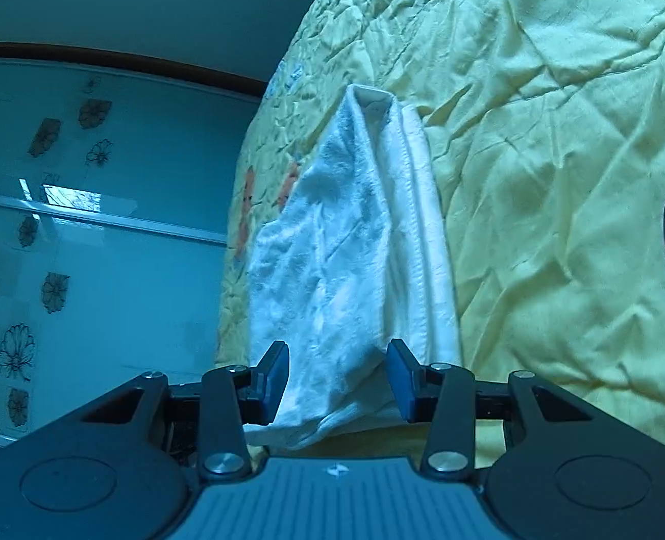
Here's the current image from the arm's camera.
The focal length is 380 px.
Input: Distance between the flowered wardrobe door at 60,225 and the spot at 276,52 please
Use mm. Just the number.
Output: 1093
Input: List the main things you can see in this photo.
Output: gripper, folded white cloth, yellow bedspread, glossy panels with flower designs
Input: The spot at 110,66 — depth (mm)? Just the number.
Output: 1314
Input: Estimate the distance between the camera and the flowered wardrobe door at 60,225. Use mm. Just the number.
Output: 989
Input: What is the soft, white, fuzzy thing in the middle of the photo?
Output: It is a folded piece of fleecy white fabric, perhaps a towel or a garment.
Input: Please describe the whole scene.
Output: A dark gripper with two open jaws is held over a folded, fuzzy white cloth. The cloth lies on a wrinkled yellow quilted cover that has some reddish and bluish patterns near its far edge. On the left are glossy blue-tinted panels decorated with dark flower designs, and the view is tilted.
Input: Could you figure out which of the spot at 501,86 and the spot at 276,52 is farther away?
Output: spot at 276,52
